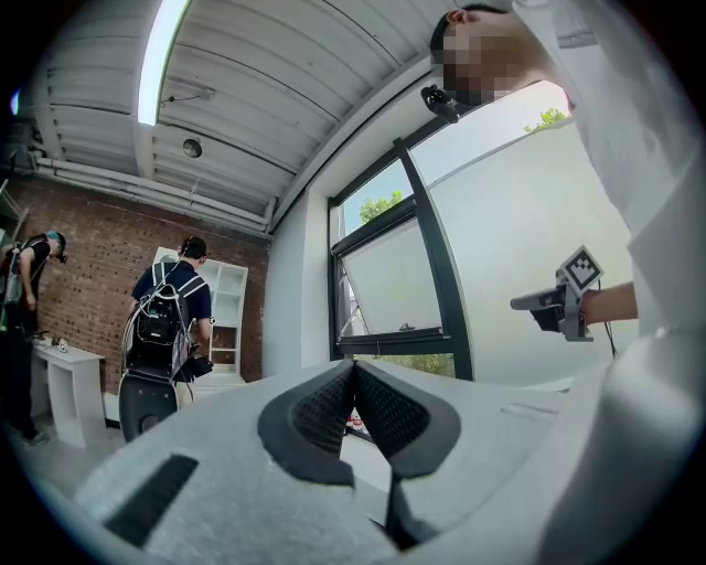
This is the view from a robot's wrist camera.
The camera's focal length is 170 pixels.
[request] Give me the range from the camera to the spot at pixel (423, 333).
(a) 1.67 m (b) 0.78 m
[reply] (b) 0.78 m
[request] Estimate the camera's range to the spot at pixel (231, 203).
(a) 0.88 m (b) 1.90 m
[reply] (b) 1.90 m
[request] Give me the depth of the spot at pixel (289, 160).
(a) 1.55 m (b) 0.66 m (c) 1.01 m (d) 2.38 m
[reply] (a) 1.55 m
[request] Is the spot at pixel (242, 164) farther from the camera than the spot at pixel (408, 311)?
(a) Yes (b) No
[reply] (a) Yes
[request] Is the spot at pixel (298, 241) further away from the camera than the spot at pixel (496, 190)?
(a) No (b) Yes
[reply] (b) Yes
[request] Please estimate how far the spot at pixel (289, 160) lies from the spot at pixel (408, 311).
(a) 1.92 m (b) 3.98 m (c) 5.73 m (d) 2.76 m
[reply] (a) 1.92 m
